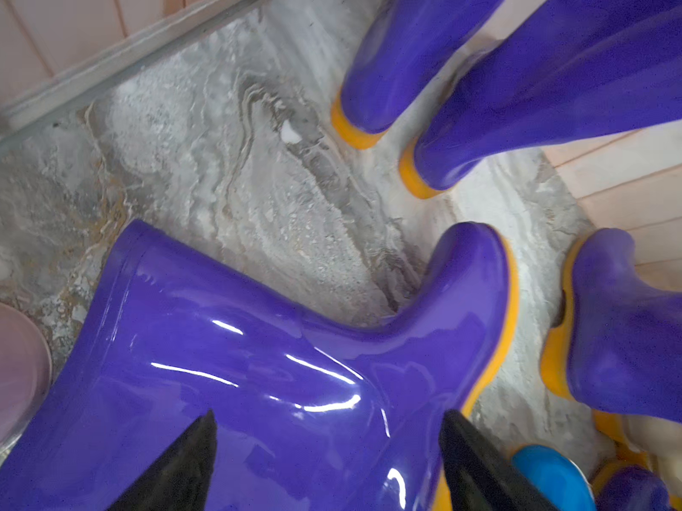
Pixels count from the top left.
### How distant is point (666, 168) from point (622, 207)? Give it in centimetres. Return JSON.
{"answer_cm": 6.7}

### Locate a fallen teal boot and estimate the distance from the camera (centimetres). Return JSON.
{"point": null, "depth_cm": null}

### Give a pixel on a purple boot, and its distance along the optical axis in centimetres. Return JSON.
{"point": [237, 354], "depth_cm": 17.9}

### How far is point (33, 464) from me, looking through this camera? Give it in centimetres. Return JSON.
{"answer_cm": 14.0}

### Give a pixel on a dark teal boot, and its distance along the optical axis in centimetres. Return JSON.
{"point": null, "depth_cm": null}

